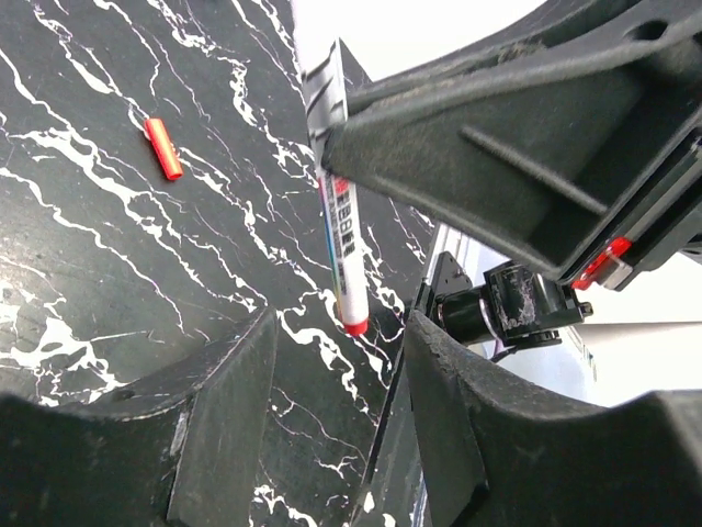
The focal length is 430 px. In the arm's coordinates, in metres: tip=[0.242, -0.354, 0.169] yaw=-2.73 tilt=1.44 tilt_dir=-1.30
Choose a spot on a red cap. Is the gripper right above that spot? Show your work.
Red cap: at (354, 328)
Going straight down, the gripper lands at: (338, 321)
Offset right in the image ≈ 0.004 m
Offset up in the image ≈ -0.003 m
Image right, in the arm's axes = (cos(yaw), sin(yaw)) = (cos(-2.73), sin(-2.73)) = (-0.916, -0.400)
Image up, in the arm's axes = (-sin(yaw), cos(yaw)) = (0.400, -0.916)
Move = offset right × image right + offset up × image up = 0.004 × (-0.916, -0.400) + (-0.003) × (0.400, -0.916) = (-0.005, 0.001) m
Goal = tip + move = (0.242, -0.354) + (-0.005, 0.001) = (0.237, -0.353) m
Distance to move = √((-0.005)² + 0.001²) = 0.005 m
Lined up (within 0.02 m)? 0.005 < 0.02, so yes
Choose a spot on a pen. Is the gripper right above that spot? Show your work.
Pen: at (318, 52)
Going straight down, the gripper lands at: (338, 321)
Offset right in the image ≈ -0.061 m
Offset up in the image ≈ 0.031 m
Image right, in the arm's axes = (cos(yaw), sin(yaw)) = (cos(-2.73), sin(-2.73)) = (-0.916, -0.400)
Image up, in the arm's axes = (-sin(yaw), cos(yaw)) = (0.400, -0.916)
Move = offset right × image right + offset up × image up = -0.061 × (-0.916, -0.400) + 0.031 × (0.400, -0.916) = (0.068, -0.004) m
Goal = tip + move = (0.242, -0.354) + (0.068, -0.004) = (0.310, -0.358) m
Distance to move = √(0.068² + (-0.004)²) = 0.068 m
Lined up (within 0.02 m)? 0.068 ≥ 0.02, so no
